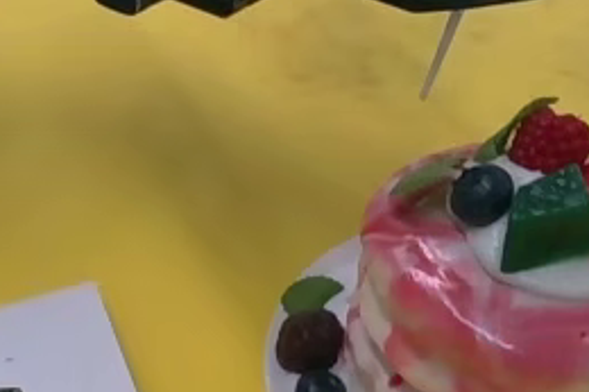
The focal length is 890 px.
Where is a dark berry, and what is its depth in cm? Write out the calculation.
Location: (479, 202)
Edge pixels: (451, 196), (513, 196)
Apparent size = 513 − 451 = 62 px
Actual size ≈ 1.4 cm
Distance = focal length × actual size ÷ apparent size = 890 × 1.4 ÷ 62 = 20.1 cm
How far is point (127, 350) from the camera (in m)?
0.273
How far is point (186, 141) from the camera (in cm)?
34.2
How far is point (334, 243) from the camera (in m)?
0.305
